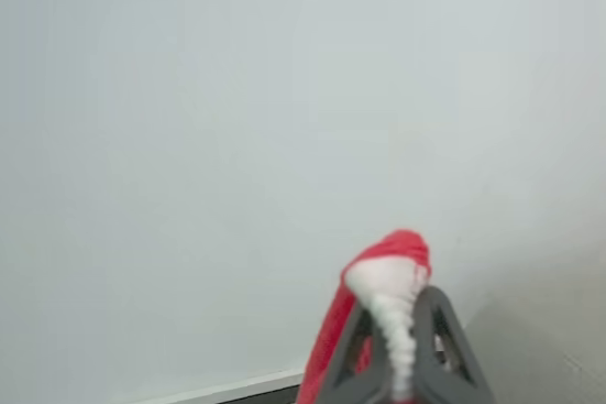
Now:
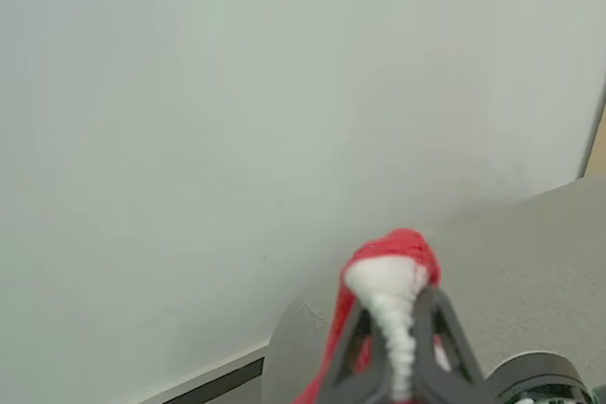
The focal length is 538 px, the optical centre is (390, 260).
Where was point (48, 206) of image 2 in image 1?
[283, 172]
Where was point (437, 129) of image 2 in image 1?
out of view
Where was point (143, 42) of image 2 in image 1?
[392, 32]
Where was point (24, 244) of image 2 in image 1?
[256, 203]
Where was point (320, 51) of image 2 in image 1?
[546, 60]
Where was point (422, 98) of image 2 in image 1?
out of view
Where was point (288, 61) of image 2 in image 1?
[514, 66]
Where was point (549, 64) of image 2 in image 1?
out of view
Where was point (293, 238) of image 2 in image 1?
[479, 243]
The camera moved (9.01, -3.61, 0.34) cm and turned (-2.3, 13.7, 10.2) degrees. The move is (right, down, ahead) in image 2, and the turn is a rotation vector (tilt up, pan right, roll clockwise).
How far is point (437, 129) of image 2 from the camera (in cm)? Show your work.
Same point in image 1: out of view, so can't triangulate
Depth ≈ 114.6 cm
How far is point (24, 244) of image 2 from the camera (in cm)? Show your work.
Same point in image 1: (256, 203)
Lens distortion: too large to triangulate
Depth ≈ 63.0 cm
